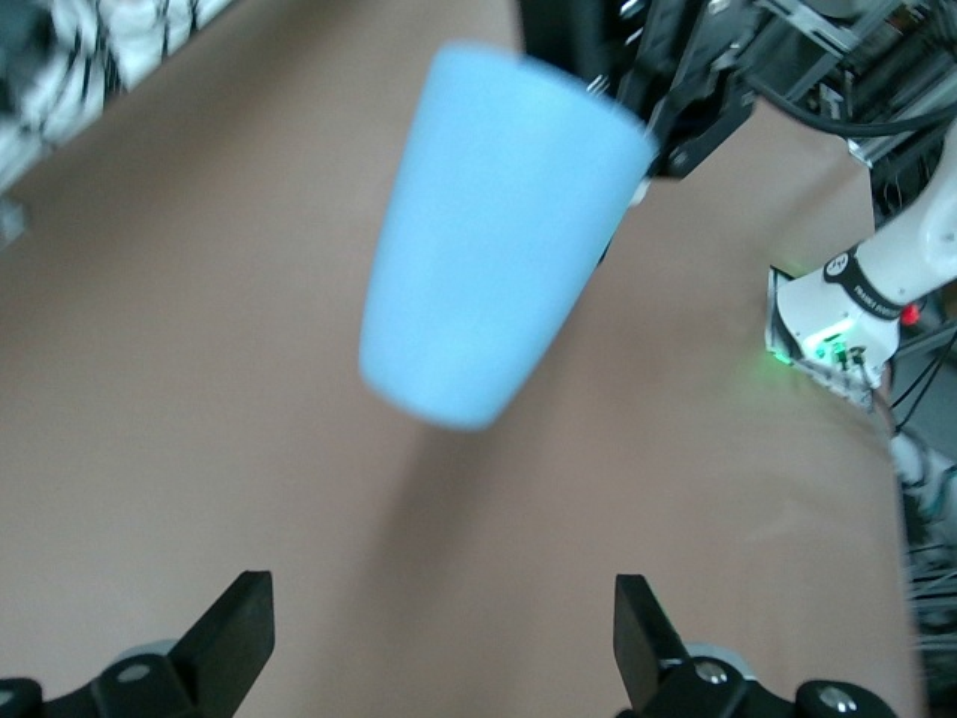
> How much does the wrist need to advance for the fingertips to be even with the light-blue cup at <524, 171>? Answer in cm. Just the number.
1.5
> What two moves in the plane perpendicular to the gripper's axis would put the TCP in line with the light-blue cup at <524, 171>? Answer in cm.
right 2.2 and up 11.8
